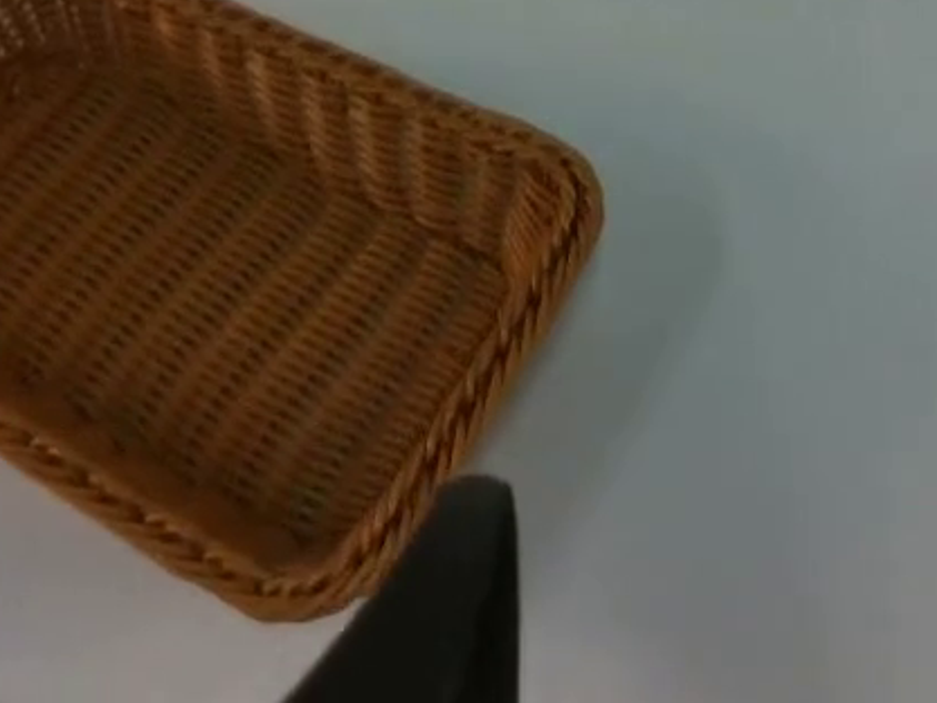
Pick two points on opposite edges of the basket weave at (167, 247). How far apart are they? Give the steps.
Physical span ~ 19.2 cm
Edge pixels: (39, 479), (289, 29)
Span in pixels = sqrt((289 - 39)**2 + (479 - 29)**2) = 515 px
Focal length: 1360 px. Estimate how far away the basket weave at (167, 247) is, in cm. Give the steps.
Distance = focal length * physical span / span in pixels = 1360 * 19.2 / 515 = 50.7 cm
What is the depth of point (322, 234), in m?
0.542
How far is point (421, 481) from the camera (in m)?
0.428
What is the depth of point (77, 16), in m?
0.584
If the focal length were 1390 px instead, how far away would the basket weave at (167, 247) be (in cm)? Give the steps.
Distance = focal length * physical span / span in pixels = 1390 * 19.2 / 515 = 51.8 cm
